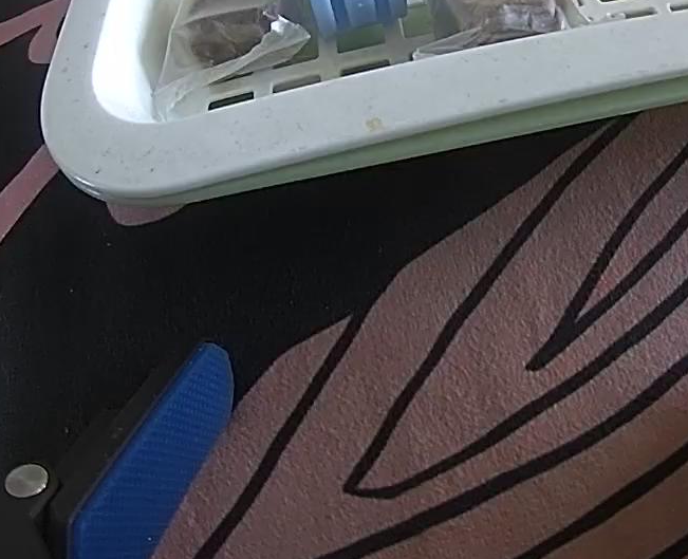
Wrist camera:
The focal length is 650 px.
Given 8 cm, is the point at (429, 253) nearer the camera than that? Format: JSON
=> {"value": false}
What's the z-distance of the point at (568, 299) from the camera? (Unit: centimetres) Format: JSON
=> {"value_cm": 11.7}
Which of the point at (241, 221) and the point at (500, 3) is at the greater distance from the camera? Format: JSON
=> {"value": "point at (241, 221)"}
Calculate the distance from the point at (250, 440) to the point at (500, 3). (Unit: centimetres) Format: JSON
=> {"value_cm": 9.5}
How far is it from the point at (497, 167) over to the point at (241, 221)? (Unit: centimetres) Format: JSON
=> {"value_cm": 5.6}
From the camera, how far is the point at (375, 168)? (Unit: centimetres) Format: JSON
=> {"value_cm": 13.9}
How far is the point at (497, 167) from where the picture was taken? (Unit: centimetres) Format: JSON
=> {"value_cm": 13.3}
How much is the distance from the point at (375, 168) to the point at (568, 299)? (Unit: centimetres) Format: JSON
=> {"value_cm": 5.0}
